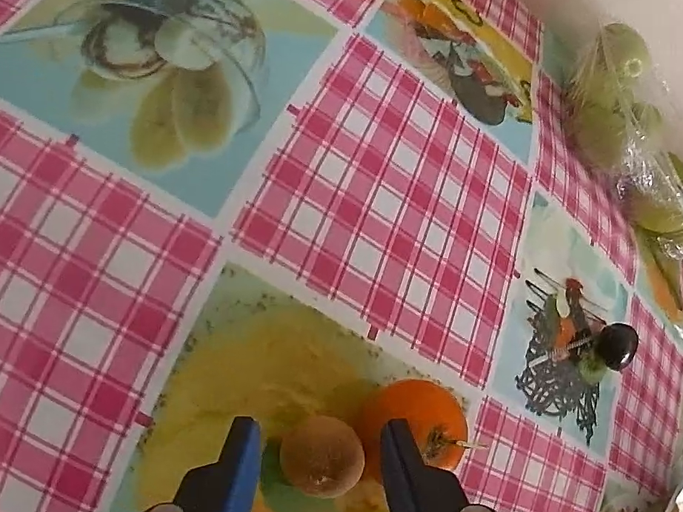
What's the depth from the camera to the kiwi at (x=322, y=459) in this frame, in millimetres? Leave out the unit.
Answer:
125
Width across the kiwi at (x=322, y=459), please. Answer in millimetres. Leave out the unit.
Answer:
25
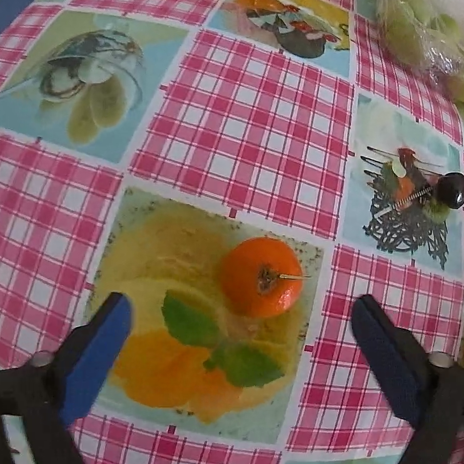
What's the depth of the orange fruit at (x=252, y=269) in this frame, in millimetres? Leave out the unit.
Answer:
127
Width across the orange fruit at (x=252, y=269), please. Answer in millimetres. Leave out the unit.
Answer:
35
